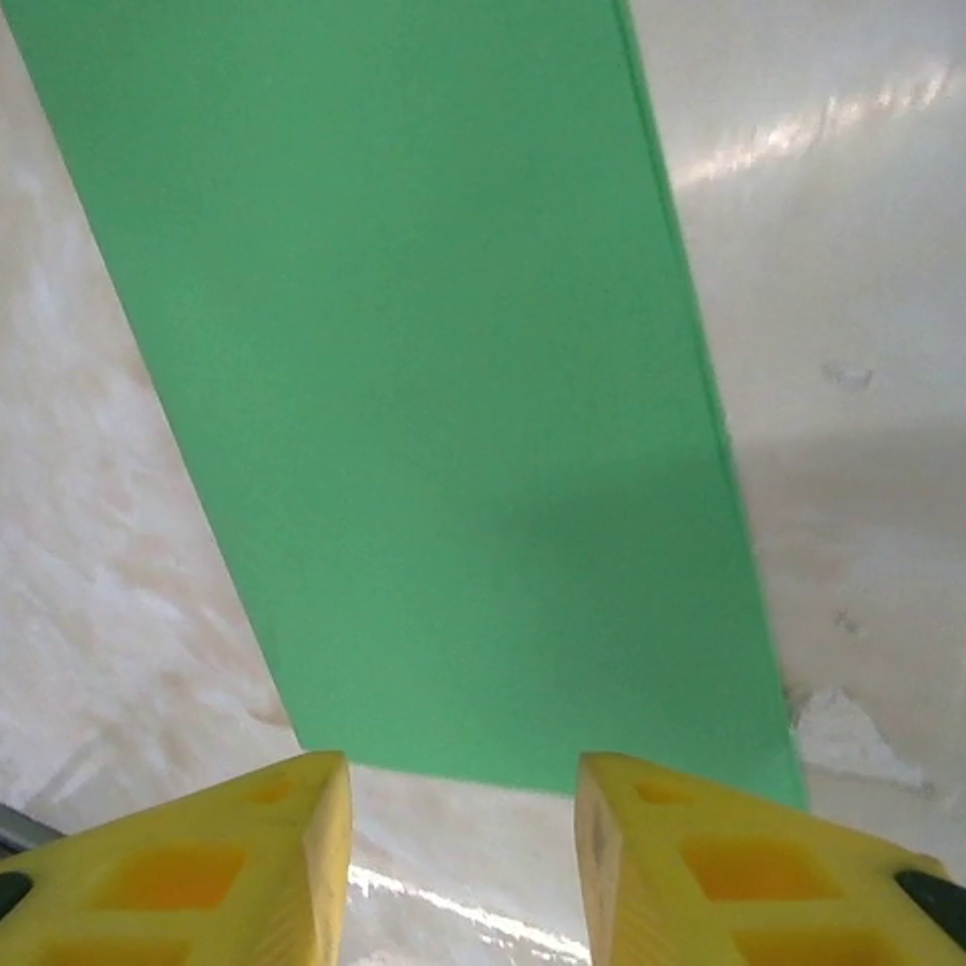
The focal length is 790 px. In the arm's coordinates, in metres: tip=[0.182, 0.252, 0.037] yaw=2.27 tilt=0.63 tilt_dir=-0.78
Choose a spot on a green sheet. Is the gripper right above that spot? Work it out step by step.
Green sheet: at (385, 226)
Where the gripper would land: (578, 660)
Offset right in the image ~ -0.032 m
Offset up in the image ~ 0.057 m
Image right, in the arm's axes = (cos(yaw), sin(yaw)) = (cos(2.27), sin(2.27)) = (-0.644, 0.765)
Image up, in the arm's axes = (-sin(yaw), cos(yaw)) = (-0.765, -0.644)
Move = offset right * image right + offset up * image up = -0.032 * (-0.644, 0.765) + 0.057 * (-0.765, -0.644) = (-0.023, -0.061) m
New position = tip + move = (0.182, 0.252) + (-0.023, -0.061) = (0.159, 0.191) m
Distance to move = sqrt((-0.023)**2 + (-0.061)**2) = 0.065 m
Lined up (within 0.02 m)? 0.065 >= 0.02, so no
